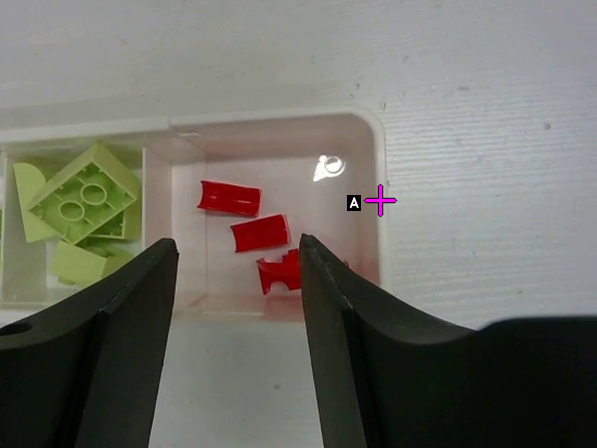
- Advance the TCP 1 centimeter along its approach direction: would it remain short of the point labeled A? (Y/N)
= Y.
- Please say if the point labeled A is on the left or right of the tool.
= right
